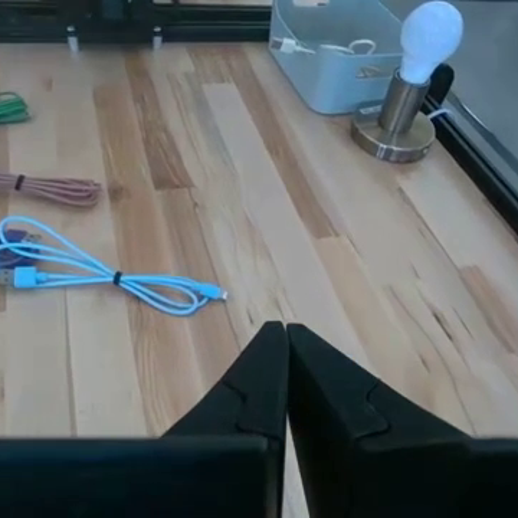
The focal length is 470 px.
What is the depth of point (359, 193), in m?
0.493
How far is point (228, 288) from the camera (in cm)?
39.2
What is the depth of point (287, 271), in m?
0.413
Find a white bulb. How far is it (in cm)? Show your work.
Position in the image: (433, 23)
Endpoints: (402, 43), (458, 43)
Span in pixels = 458 − 402 = 56 px
Physical span ≈ 5.3 cm
Depth = focal length × physical span / span in pixels = 470 × 5.3 / 56 = 44.5 cm
